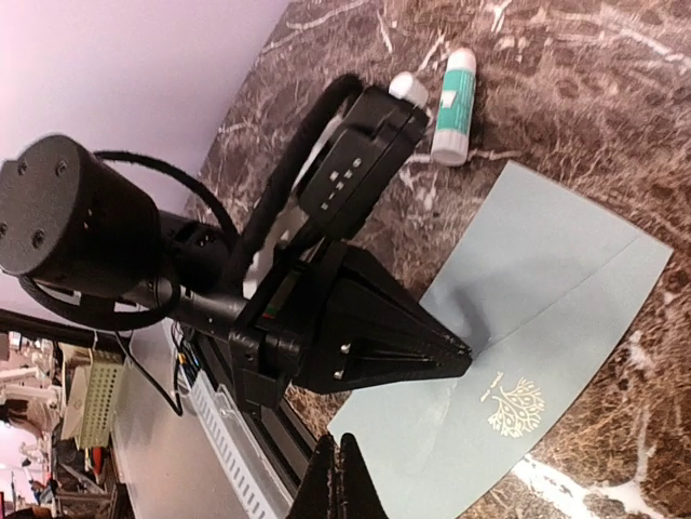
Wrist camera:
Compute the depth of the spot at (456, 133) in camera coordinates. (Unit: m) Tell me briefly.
The camera is separated from the spot at (456, 133) by 0.214 metres.
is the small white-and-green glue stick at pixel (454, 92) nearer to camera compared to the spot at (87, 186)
No.
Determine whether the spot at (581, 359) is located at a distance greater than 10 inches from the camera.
No.
